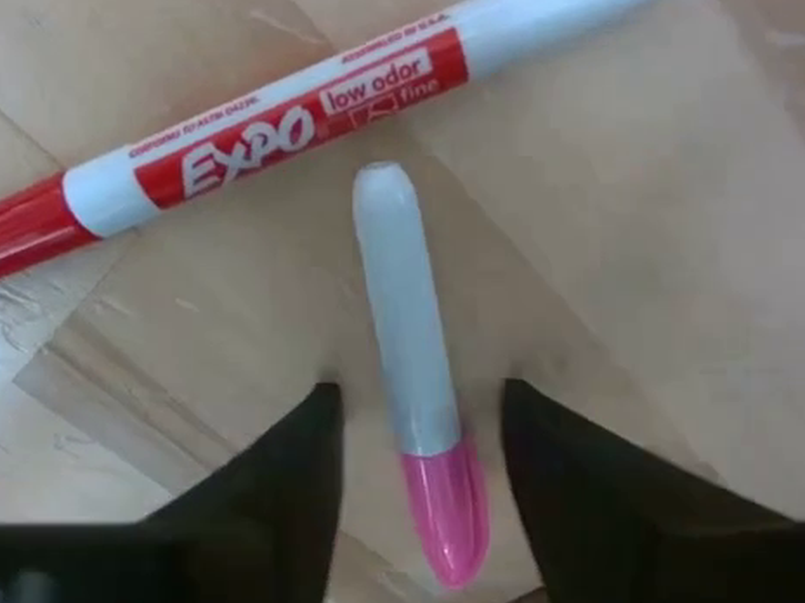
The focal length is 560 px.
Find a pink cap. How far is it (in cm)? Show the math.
Location: (448, 515)
Opposite edges: (415, 525), (487, 507)
Span in pixels = sqrt((487 - 415)^2 + (525 - 507)^2) = 74 px
True span: about 1.5 cm
Depth = focal length * true span / span in pixels = 560 * 1.5 / 74 = 11.4 cm
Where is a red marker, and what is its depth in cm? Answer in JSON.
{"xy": [212, 163], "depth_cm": 7.8}
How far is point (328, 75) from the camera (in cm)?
7.4
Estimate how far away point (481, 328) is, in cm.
9.9
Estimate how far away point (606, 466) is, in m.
0.070
